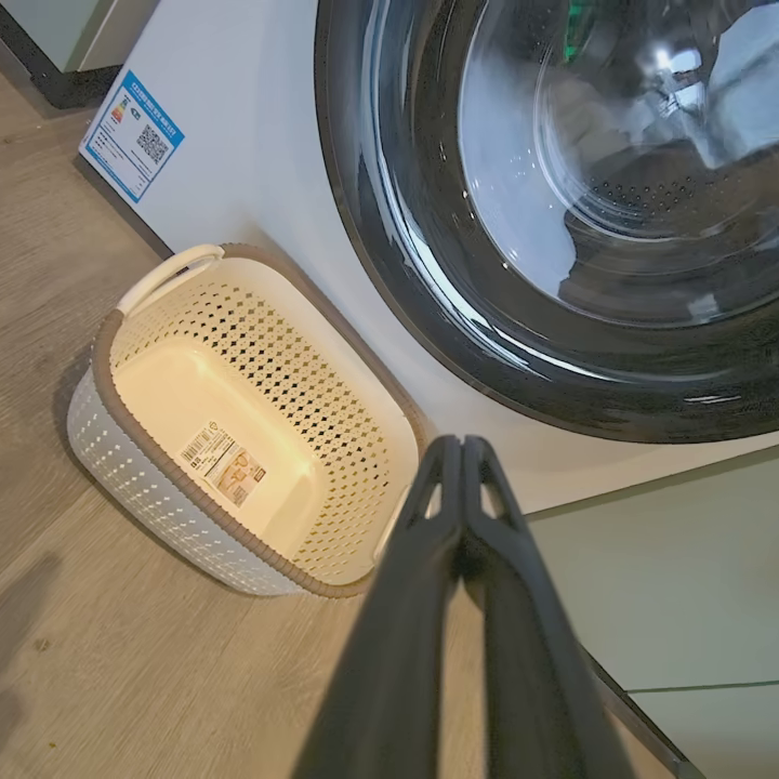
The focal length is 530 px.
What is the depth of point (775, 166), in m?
0.35
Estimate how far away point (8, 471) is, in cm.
39.3
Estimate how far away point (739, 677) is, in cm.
71.0
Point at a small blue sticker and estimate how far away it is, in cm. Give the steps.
Position in the image: (134, 136)
Opposite edges: (101, 114), (165, 161)
Span in the image = √((165 - 101)² + (161 - 114)²) = 79 px
True span ≈ 7.4 cm
Depth = focal length × true span / span in the image = 530 × 7.4 / 79 = 49.6 cm
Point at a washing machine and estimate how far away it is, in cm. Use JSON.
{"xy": [687, 228], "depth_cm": 39.1}
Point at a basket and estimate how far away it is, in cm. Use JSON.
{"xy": [245, 436], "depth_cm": 55.2}
